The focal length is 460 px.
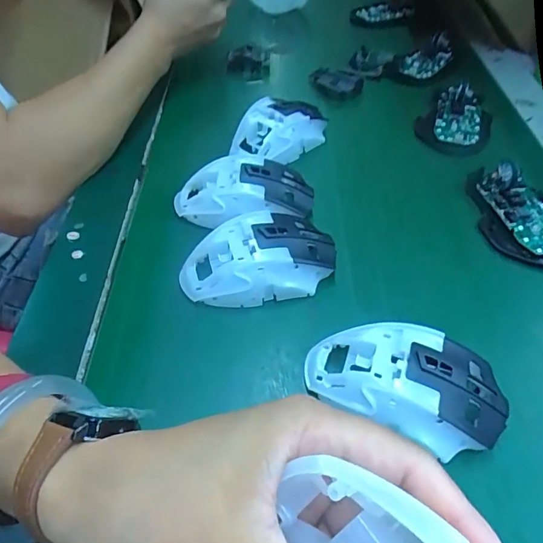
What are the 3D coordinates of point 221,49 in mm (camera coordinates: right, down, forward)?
(-60, -267, 548)

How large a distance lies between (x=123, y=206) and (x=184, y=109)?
0.226 metres

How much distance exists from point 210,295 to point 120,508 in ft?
0.643

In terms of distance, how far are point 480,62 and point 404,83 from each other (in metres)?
0.104

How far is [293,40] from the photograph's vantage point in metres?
0.649

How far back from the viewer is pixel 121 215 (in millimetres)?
385

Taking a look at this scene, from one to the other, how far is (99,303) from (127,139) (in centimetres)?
20.7

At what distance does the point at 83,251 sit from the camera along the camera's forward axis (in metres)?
0.363

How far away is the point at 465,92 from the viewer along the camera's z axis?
1.610 ft

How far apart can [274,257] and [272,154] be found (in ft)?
0.482

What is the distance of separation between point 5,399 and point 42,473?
5.0 centimetres

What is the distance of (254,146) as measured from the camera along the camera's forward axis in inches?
17.49

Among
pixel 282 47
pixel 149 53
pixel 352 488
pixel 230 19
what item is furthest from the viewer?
pixel 282 47

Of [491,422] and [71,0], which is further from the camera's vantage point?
[71,0]

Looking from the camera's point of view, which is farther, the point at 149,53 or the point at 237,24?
the point at 237,24

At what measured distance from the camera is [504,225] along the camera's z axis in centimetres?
38.1

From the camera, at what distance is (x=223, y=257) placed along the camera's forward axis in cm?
33.1

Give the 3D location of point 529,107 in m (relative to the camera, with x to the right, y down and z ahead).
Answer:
(0.296, -0.188, 0.523)

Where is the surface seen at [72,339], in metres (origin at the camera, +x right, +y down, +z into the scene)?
(-0.136, 0.047, 0.312)

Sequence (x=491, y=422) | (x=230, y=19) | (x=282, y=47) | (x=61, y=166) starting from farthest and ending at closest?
(x=282, y=47)
(x=230, y=19)
(x=61, y=166)
(x=491, y=422)

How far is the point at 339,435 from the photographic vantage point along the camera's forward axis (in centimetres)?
14.7

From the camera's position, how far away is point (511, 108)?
0.505m

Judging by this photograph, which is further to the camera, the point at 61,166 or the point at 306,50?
the point at 306,50
